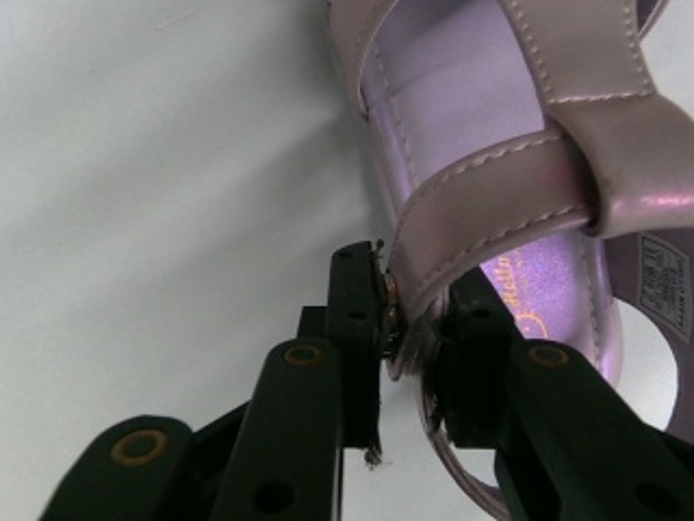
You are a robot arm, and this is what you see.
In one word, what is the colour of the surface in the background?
White
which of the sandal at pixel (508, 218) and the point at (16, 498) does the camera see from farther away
The point at (16, 498).
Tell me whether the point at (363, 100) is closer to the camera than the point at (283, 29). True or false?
True.
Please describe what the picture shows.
A black two-fingered gripper is grasping a strap of a shiny, pinkish-mauve sandal with a lilac insole against a plain, pale background.
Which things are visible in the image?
A strappy sandal and a black gripper are visible.
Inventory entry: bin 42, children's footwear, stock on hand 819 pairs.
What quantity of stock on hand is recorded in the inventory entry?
819 pairs
